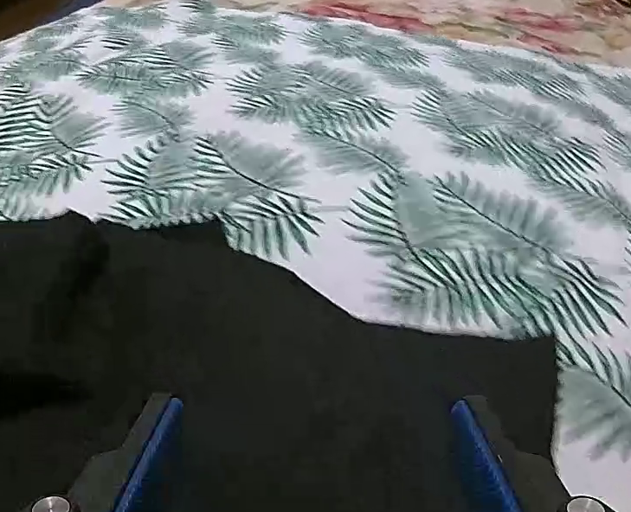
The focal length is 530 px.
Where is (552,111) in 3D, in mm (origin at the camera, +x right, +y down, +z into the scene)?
(256, -158, 524)

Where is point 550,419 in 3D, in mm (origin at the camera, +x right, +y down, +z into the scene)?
(105, 73, 214)

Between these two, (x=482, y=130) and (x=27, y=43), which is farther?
(x=27, y=43)

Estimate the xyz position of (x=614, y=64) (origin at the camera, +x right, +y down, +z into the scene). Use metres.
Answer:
(0.453, -0.293, 0.683)

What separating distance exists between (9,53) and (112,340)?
694 mm

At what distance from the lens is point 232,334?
0.26 metres

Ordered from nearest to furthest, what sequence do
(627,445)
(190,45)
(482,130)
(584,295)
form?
(627,445), (584,295), (482,130), (190,45)

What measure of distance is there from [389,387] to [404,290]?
0.261 ft

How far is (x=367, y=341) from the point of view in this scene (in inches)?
10.23

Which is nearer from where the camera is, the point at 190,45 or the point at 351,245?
the point at 351,245

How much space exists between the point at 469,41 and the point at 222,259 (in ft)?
2.04

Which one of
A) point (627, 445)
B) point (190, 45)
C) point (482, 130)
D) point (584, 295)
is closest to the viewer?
point (627, 445)

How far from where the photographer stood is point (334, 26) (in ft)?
2.44

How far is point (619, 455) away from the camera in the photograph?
0.698ft

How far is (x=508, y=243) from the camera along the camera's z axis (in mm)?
341

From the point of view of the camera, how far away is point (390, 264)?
32.1cm

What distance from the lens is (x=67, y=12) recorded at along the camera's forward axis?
907 millimetres

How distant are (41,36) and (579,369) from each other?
0.90m

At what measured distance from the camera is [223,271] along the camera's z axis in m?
0.30

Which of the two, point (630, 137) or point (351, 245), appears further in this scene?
point (630, 137)

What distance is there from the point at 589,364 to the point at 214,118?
37.7 cm

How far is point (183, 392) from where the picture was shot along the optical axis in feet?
0.76

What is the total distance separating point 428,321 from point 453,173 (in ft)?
0.56
